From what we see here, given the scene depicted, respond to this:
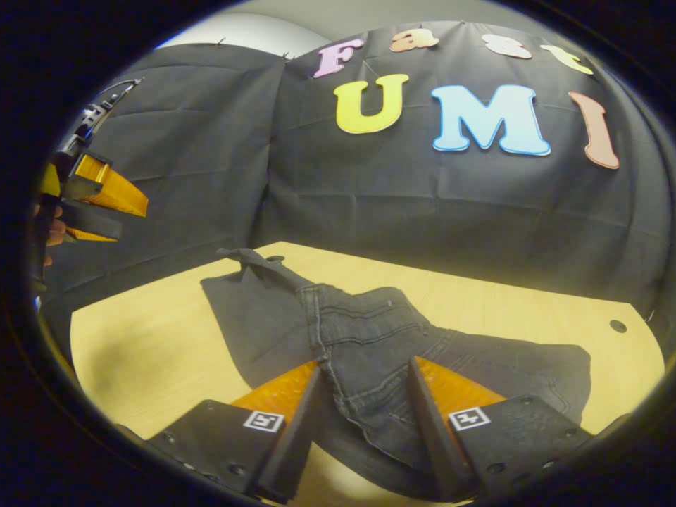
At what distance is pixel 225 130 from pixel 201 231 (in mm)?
557

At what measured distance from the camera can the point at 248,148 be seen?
922 mm

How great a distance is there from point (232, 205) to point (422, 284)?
97.0 cm

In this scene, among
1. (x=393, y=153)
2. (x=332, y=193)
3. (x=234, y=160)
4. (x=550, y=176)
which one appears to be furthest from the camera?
(x=234, y=160)

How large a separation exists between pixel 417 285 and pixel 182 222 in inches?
41.04

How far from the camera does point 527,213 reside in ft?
1.331

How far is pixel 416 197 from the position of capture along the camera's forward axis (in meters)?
0.573

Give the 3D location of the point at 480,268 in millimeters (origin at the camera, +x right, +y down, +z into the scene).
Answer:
(369, 44, 504)

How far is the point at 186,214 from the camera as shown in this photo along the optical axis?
88.3 centimetres

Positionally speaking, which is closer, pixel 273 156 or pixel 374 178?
pixel 374 178

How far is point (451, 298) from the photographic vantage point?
36.5 cm

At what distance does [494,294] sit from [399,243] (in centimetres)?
32.2

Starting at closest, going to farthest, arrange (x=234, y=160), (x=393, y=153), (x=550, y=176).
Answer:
(x=550, y=176)
(x=393, y=153)
(x=234, y=160)

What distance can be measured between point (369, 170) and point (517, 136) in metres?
0.454

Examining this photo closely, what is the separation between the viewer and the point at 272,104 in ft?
2.765

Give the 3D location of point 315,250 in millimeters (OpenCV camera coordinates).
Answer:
(-67, -11, 675)

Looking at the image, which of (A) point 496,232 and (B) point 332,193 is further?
(B) point 332,193

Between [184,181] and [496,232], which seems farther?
[184,181]

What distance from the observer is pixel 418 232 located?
0.587 meters

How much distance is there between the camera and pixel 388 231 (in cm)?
64.5

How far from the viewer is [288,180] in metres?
0.856

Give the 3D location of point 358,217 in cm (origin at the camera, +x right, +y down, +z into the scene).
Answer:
(6.4, -12.7, 69.8)

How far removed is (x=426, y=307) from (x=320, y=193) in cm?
58.9
